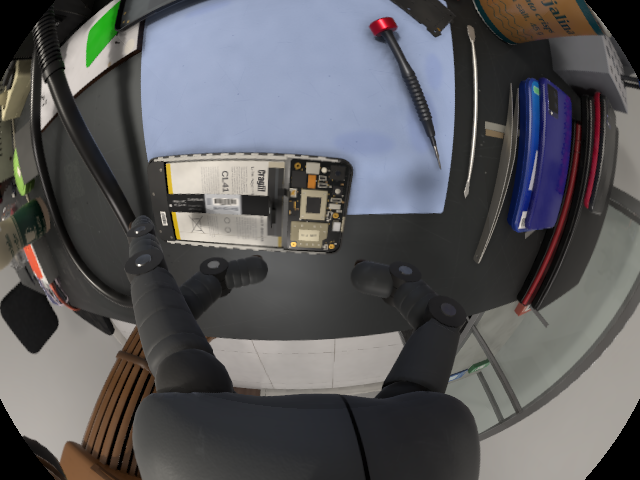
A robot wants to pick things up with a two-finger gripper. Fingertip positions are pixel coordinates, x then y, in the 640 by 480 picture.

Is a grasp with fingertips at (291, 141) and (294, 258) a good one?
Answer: Yes

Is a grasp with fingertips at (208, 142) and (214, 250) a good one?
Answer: Yes

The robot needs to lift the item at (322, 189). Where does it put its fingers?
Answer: [[238, 140], [242, 254]]

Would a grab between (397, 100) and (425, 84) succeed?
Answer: Yes

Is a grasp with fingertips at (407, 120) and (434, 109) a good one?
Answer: Yes

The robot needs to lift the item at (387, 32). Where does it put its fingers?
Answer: [[395, 104], [430, 90]]

